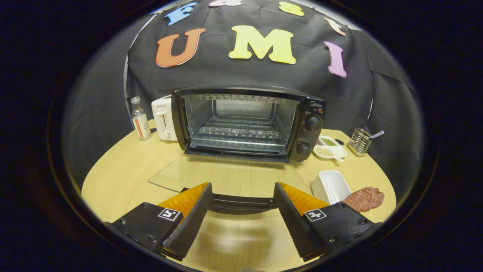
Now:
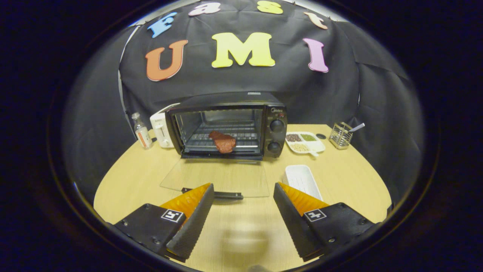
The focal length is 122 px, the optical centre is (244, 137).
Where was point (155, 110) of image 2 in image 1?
[159, 97]
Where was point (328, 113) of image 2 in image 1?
[342, 119]
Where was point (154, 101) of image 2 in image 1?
[159, 88]
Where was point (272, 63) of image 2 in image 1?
[293, 61]
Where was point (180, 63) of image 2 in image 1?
[194, 50]
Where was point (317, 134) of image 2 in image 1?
[335, 139]
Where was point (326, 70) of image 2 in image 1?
[344, 75]
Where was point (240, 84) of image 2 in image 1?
[258, 78]
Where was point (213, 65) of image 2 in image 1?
[230, 55]
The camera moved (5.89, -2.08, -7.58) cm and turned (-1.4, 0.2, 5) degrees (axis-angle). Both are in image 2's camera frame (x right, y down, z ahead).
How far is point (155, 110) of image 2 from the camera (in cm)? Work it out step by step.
Same point in image 1: (159, 97)
Lens distortion: too large to triangulate
Estimated depth: about 59.7 cm
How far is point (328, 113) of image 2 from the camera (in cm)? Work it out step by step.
Same point in image 1: (342, 119)
Lens distortion: too large to triangulate
Estimated depth: about 69.3 cm
